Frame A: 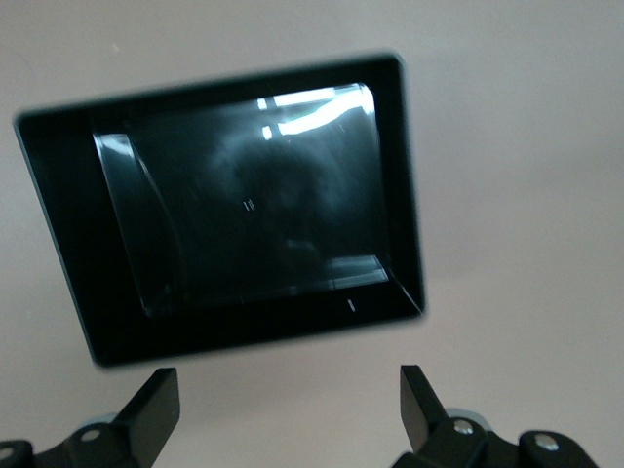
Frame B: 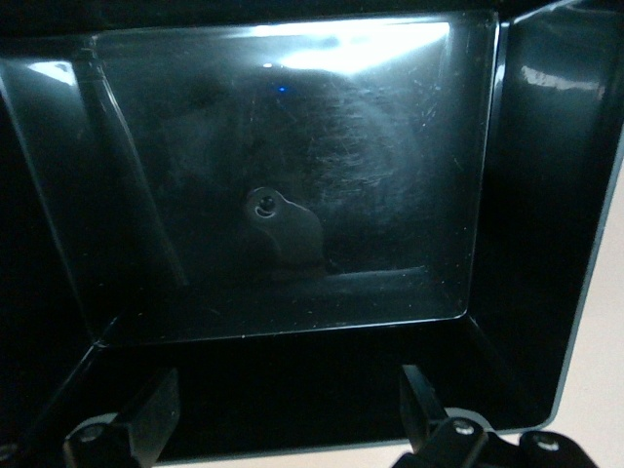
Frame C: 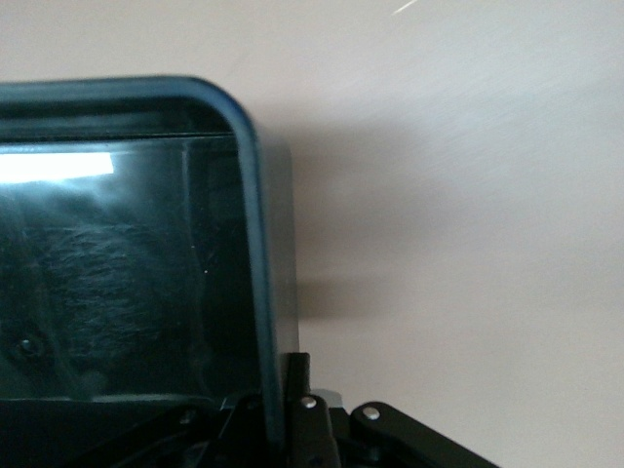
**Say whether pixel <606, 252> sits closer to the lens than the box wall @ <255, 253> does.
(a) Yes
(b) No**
b

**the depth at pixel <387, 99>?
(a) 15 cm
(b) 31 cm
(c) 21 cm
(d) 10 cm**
c

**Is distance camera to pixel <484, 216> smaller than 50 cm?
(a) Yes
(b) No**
a

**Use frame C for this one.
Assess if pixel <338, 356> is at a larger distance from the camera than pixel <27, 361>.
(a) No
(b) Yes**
b

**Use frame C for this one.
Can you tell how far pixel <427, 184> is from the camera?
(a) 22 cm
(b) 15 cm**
a

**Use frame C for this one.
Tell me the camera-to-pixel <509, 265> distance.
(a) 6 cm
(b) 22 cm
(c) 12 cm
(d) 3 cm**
b

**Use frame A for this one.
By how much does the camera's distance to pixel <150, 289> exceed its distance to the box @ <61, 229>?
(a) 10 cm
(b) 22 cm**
a

